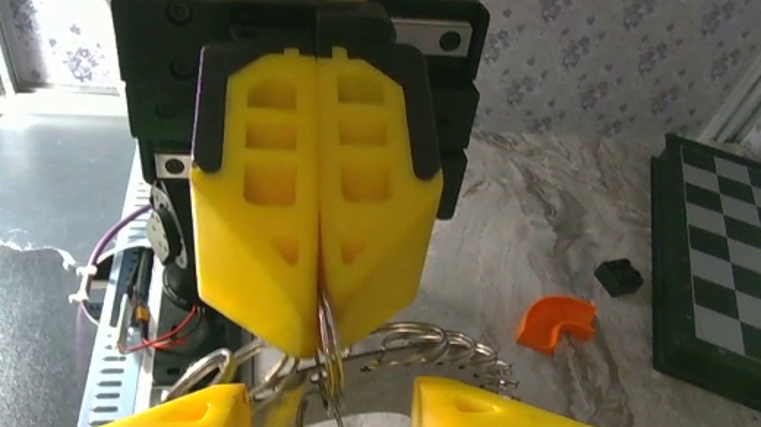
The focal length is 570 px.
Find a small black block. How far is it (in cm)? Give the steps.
Position in the image: (618, 275)
Edges: (608, 262), (631, 292)
Apparent size = √((631 − 608)² + (292 − 262)²) = 38 px
Actual size ≈ 3.7 cm
Depth = focal length × actual size ÷ apparent size = 570 × 3.7 ÷ 38 = 55.5 cm
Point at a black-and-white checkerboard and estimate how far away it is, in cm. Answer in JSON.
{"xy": [722, 206], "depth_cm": 64.4}
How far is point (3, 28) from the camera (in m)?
0.650
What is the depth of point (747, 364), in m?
0.486
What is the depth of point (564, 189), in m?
0.695
